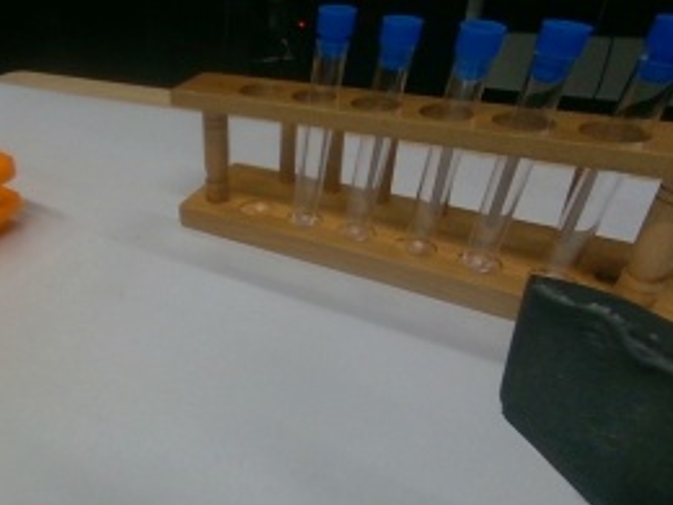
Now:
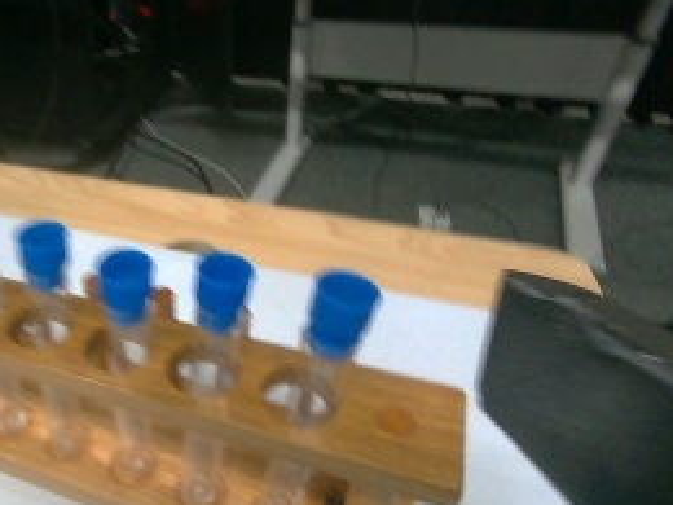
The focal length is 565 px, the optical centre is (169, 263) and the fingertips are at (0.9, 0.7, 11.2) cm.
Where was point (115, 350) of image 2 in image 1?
[447, 110]
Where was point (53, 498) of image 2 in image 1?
[339, 272]
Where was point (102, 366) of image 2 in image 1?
[438, 117]
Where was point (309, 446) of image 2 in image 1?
[632, 151]
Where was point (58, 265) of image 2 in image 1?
[411, 41]
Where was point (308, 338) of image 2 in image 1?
[642, 64]
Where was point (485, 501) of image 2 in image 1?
out of view
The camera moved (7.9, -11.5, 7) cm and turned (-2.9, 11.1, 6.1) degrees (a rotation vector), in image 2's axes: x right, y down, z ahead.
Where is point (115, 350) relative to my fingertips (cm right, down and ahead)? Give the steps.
Match in image 1: (447, 110)
Lens distortion: small
Corrected for the turn = (447, 110) rotated by (2.9, -11.1, -6.1) degrees = (307, 69)
Disparity in y = 69 - 350 = -281 px
Pixels from centre = 69 - 263 = -194 px
Depth = (focal length * move down - pixels from centre * move ahead) / disparity = (565 * (-11.5) - (-194) * 7) / (-281) = (-6497.5 - (-1358)) / (-281) = -5139.5 / (-281) = 18.3 cm
Right of the camera = (x - centre x) * depth / focal length = (115 - 169) * 18.3 / 565 = -1.7 cm
Down from the camera = (y - centre y) * depth / focal length = (350 - 263) * 18.3 / 565 = 2.8 cm
From the fingertips = (right, down, depth) - fingertips = (-1.7, 2.8, 18.3) - (0.9, 0.7, 11.2) = (-2.6, 2.1, 7.1) cm
Is that point where the fingertips would close? no
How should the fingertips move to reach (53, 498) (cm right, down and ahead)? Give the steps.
Match in image 1: (339, 272)
Lens distortion: small
Corrected for the turn = (339, 272) rotated by (2.9, -11.1, -6.1) degrees = (224, 232)
Disparity in y = 232 - 498 = -266 px
Pixels from centre = 232 - 263 = -31 px
Depth = (focal length * move down - pixels from centre * move ahead) / disparity = (565 * (-11.5) - (-31) * 7) / (-266) = (-6497.5 - (-217)) / (-266) = -6280.5 / (-266) = 23.6 cm
Right of the camera = (x - centre x) * depth / focal length = (53 - 169) * 23.6 / 565 = -4.8 cm
Down from the camera = (y - centre y) * depth / focal length = (498 - 263) * 23.6 / 565 = 9.8 cm
From the fingertips = (right, down, depth) - fingertips = (-4.8, 9.8, 23.6) - (0.9, 0.7, 11.2) = (-5.7, 9.1, 12.4) cm
Is that point where the fingertips would close? no
